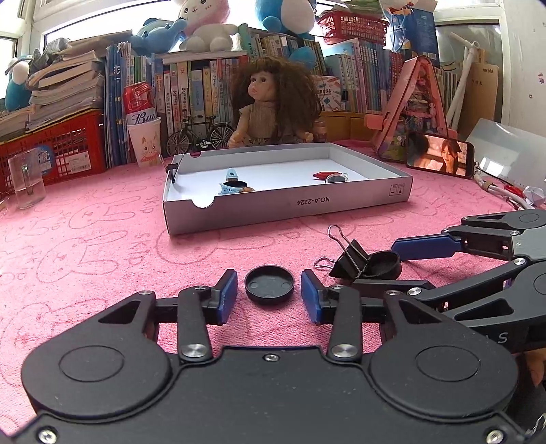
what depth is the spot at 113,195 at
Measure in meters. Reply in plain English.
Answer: Roughly 0.344 m.
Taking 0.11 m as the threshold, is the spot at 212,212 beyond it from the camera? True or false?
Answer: True
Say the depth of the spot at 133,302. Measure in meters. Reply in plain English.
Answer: About 0.084 m from the camera.
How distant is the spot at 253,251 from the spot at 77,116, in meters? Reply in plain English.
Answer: Looks like 0.528 m.
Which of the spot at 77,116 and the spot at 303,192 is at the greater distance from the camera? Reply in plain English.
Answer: The spot at 77,116 is more distant.
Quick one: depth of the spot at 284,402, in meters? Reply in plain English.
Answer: Depth: 0.043 m.
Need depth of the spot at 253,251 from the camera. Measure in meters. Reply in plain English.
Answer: The camera is 0.212 m from the spot at 253,251.
